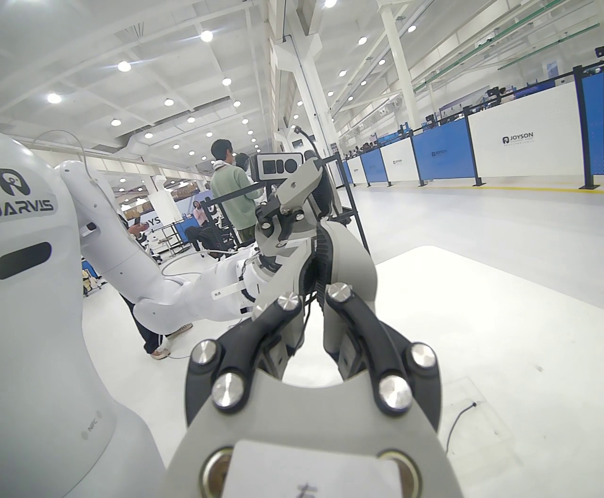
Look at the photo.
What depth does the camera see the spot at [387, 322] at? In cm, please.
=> 51.9 centimeters
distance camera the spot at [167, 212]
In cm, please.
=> 536.7 centimeters
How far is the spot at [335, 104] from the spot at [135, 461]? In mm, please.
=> 7412 millimeters
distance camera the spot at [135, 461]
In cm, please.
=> 29.4 centimeters
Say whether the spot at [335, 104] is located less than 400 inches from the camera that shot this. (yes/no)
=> Yes
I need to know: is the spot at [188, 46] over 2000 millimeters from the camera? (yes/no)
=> Yes
